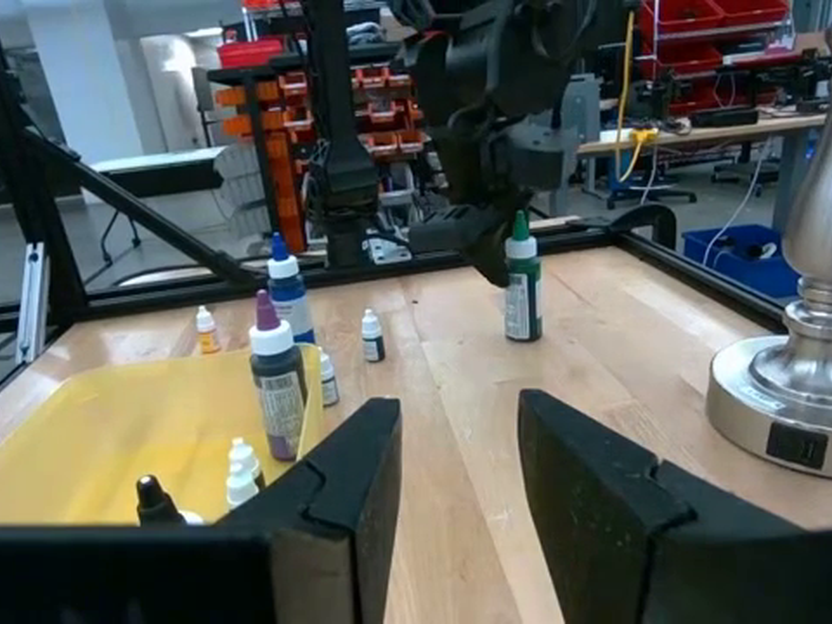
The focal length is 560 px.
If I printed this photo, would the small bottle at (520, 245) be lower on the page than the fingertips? no
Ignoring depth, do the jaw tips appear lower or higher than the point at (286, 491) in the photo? higher
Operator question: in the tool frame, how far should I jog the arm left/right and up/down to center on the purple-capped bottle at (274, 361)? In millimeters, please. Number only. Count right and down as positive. [-95, 95]
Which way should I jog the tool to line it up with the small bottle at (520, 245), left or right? right
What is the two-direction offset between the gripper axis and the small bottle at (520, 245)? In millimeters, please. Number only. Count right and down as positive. [91, 62]
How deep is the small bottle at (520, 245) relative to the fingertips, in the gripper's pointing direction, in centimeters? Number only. 39.6
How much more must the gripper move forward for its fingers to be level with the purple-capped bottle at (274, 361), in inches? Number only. 8.8
